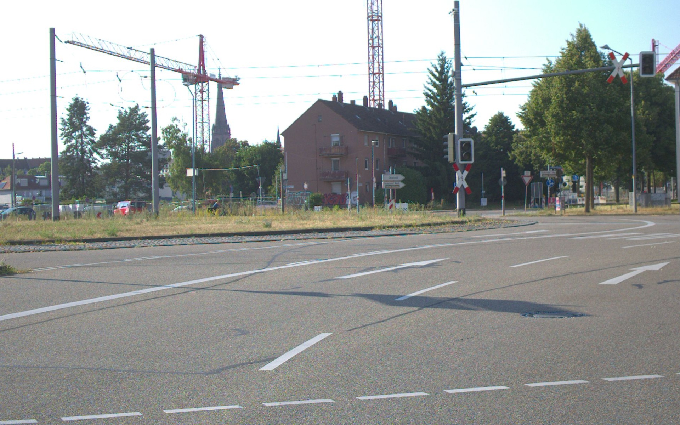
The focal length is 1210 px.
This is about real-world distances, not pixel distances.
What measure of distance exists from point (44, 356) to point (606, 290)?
907 cm

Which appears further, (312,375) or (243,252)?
(243,252)

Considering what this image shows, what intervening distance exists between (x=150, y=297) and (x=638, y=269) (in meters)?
8.91

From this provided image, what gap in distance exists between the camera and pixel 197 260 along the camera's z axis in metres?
24.7

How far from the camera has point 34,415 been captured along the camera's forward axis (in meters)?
8.22

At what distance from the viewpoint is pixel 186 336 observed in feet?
41.6

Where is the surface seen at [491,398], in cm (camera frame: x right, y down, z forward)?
(113, 139, 891)

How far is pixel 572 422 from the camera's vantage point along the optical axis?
8049mm

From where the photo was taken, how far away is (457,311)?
1491 centimetres

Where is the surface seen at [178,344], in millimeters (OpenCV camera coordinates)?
(-1583, 1344, 12041)

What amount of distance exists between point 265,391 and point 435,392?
50.5 inches

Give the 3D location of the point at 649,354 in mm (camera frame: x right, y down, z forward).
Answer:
(2845, 1327, 11063)

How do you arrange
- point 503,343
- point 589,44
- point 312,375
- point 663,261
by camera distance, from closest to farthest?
1. point 312,375
2. point 503,343
3. point 663,261
4. point 589,44

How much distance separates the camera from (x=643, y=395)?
9.04m

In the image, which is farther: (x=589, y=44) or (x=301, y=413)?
(x=589, y=44)

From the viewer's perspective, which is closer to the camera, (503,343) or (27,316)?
(503,343)

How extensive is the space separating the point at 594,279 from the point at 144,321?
8.14 m

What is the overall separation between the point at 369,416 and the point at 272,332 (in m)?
4.83

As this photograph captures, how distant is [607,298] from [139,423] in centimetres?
977

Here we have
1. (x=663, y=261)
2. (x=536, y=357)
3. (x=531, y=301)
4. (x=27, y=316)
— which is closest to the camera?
(x=536, y=357)

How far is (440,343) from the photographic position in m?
12.1

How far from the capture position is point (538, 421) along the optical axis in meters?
8.02

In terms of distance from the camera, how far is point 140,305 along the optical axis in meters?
16.1
